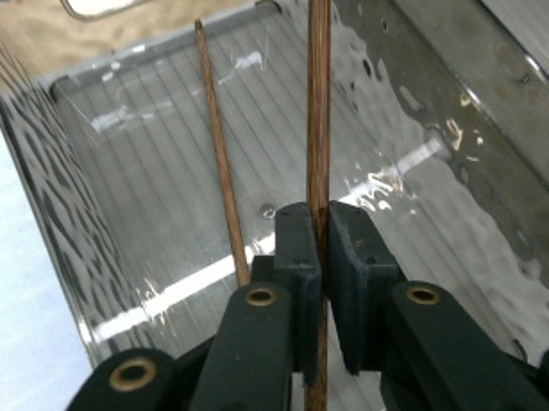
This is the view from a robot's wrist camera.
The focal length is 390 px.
distance camera the spot at pixel 235,192
(in millimeters) No need to be exact. Format: JSON
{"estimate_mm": 205}

Which is farther out, the spot at pixel 131,102 or the spot at pixel 97,245? Format: JSON
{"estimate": "spot at pixel 131,102"}

Kindly provide the distance between the spot at pixel 235,192 and the spot at pixel 319,86. (in millimeters) No need to be exact. Format: JSON
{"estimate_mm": 124}

distance camera the spot at pixel 258,231
(in millimeters) No need to be exact. Format: JSON
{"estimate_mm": 198}

Checking: how far is the spot at pixel 319,86 from my camera right now in millimeters? No need to be exact. Format: JSON
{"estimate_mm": 87}

